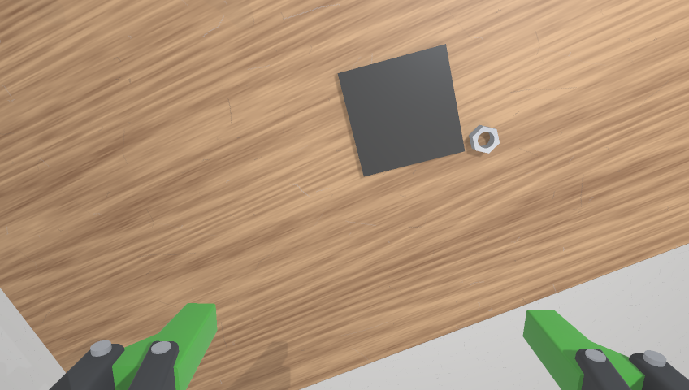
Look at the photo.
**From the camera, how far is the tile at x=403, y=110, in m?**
0.314 meters.

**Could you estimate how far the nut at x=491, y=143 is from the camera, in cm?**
32.0 centimeters.

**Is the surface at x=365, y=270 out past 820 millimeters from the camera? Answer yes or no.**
No.

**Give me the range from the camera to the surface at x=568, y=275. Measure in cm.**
36.0 centimeters.

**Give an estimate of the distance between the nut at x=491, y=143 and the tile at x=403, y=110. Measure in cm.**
7.5 centimeters.

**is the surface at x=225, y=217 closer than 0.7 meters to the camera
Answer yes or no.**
Yes.

